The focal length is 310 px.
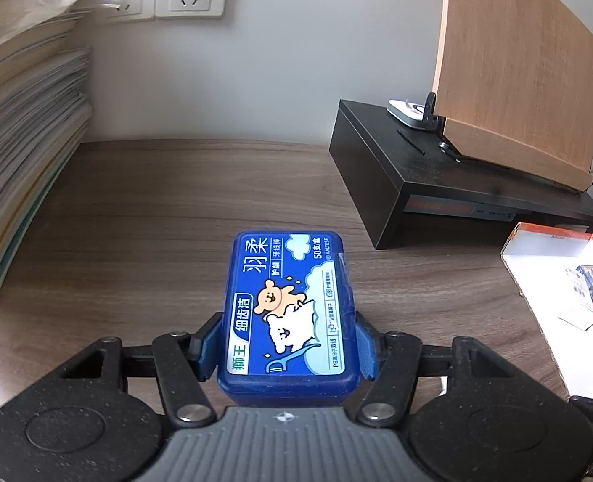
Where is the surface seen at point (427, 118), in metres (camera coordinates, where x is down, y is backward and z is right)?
(-0.125, -0.284, 0.135)

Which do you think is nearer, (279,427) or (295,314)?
(279,427)

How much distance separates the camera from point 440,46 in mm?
247

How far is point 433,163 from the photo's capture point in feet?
0.912

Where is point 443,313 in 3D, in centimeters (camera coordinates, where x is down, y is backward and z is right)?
(6.2, -24.5, 12.7)

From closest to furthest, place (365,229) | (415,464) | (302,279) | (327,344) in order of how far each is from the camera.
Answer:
1. (415,464)
2. (327,344)
3. (302,279)
4. (365,229)

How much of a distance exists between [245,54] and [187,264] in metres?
0.273

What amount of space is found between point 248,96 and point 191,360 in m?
0.365

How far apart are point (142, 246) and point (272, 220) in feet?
0.401

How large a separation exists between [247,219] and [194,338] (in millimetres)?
192

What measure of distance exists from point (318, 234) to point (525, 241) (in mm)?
301

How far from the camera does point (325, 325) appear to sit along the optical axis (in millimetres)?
126

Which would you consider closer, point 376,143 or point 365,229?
point 376,143

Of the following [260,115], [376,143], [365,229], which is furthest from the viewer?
[260,115]

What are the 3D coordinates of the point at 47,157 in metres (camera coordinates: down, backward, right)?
(-0.089, -0.244, -0.261)

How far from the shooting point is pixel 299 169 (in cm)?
37.2

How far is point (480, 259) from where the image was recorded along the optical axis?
0.307m

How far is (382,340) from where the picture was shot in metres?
0.105

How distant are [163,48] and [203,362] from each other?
1.238 feet

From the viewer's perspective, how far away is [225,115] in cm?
39.2

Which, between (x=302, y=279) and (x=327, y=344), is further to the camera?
(x=302, y=279)

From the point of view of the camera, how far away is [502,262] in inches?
12.22

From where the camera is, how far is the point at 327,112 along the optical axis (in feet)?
1.339
